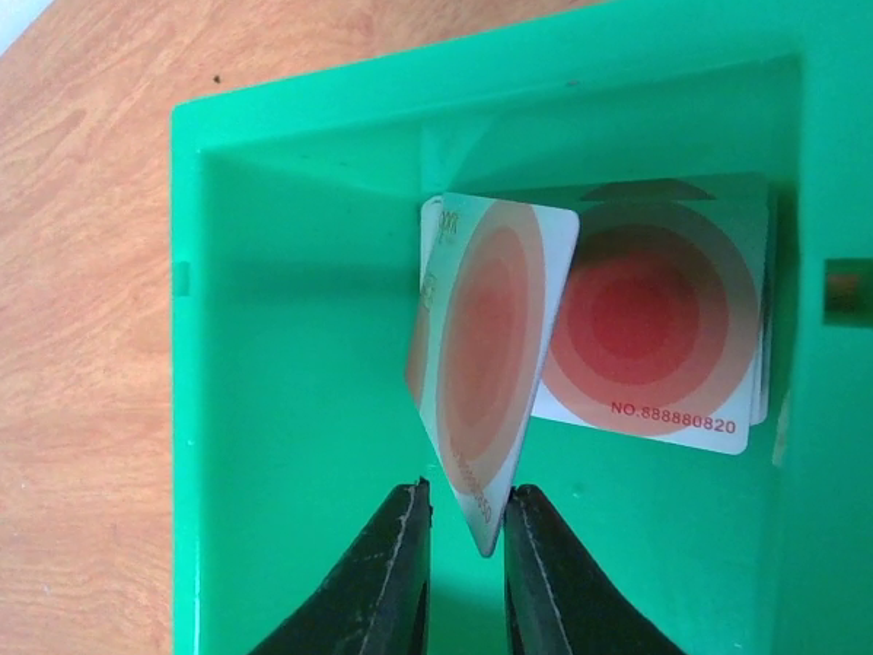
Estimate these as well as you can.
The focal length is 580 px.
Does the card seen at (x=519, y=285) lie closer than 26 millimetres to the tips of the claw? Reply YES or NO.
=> NO
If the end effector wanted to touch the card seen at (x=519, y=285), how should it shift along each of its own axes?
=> right 8 millimetres, up 36 millimetres and forward 13 millimetres
